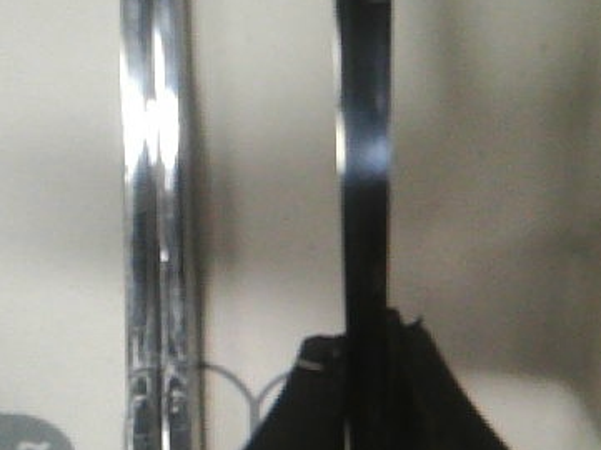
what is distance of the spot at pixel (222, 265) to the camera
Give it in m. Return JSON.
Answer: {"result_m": 0.147}
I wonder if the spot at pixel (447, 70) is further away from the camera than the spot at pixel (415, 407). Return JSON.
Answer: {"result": true}
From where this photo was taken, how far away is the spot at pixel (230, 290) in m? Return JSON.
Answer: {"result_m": 0.149}
